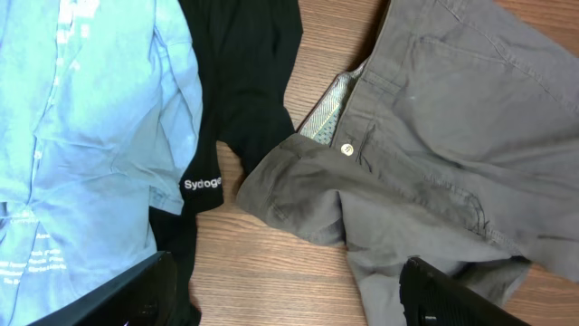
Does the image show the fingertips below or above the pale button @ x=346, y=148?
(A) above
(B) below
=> B
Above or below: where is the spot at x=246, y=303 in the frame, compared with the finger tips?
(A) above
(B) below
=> B
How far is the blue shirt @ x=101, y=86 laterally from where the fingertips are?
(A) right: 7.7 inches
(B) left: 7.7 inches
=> B
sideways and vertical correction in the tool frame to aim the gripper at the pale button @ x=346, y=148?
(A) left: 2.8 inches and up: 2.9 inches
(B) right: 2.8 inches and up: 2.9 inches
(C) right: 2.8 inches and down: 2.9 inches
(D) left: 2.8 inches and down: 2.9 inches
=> C
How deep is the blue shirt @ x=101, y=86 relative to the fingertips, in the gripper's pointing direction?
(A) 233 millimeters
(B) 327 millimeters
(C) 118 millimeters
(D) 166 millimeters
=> A
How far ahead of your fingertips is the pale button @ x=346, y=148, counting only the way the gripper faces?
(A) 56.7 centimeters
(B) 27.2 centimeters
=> B
